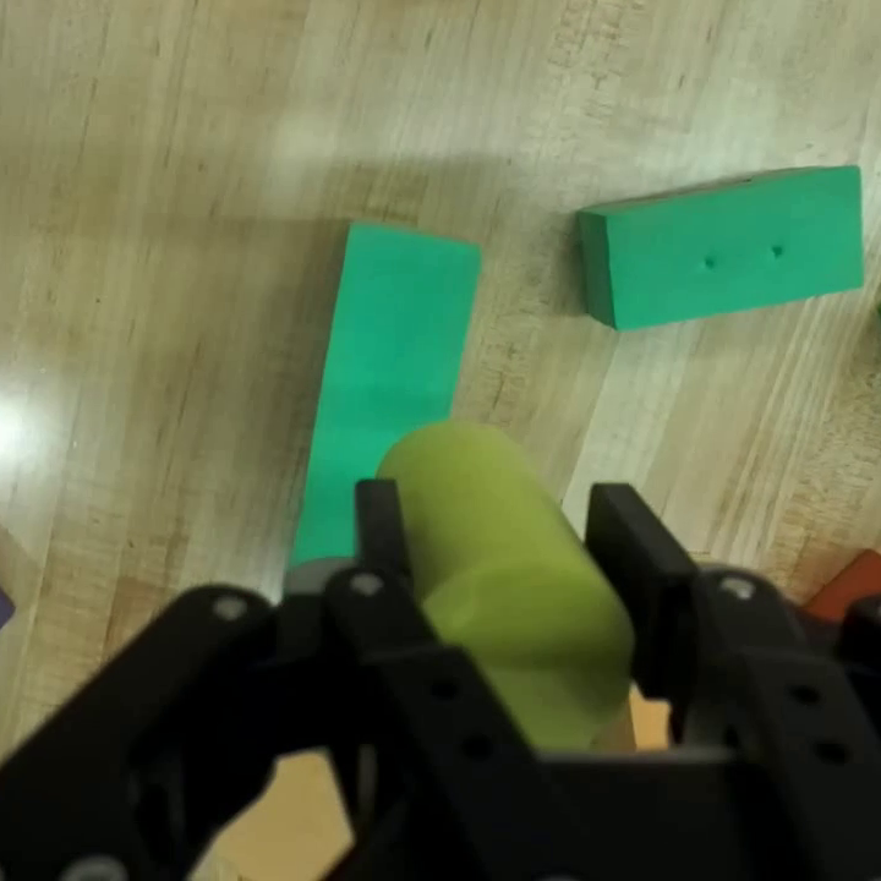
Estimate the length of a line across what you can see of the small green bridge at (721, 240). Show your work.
Actual span ≈ 4.0 cm
Opposite edges: (711, 183), (735, 311)
Span in pixels = √((735 - 711)² + (311 - 183)²) = 130 px
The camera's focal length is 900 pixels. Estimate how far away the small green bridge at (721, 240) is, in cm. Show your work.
Distance from the camera = focal length · actual span / span in pixels = 900 · 4.0 / 130 = 27.7 cm
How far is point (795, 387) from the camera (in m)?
0.320
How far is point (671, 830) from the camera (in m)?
0.085
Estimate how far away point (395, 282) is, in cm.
24.2
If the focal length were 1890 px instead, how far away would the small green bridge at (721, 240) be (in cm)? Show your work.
Distance from the camera = focal length · actual span / span in pixels = 1890 · 4.0 / 130 = 58.2 cm
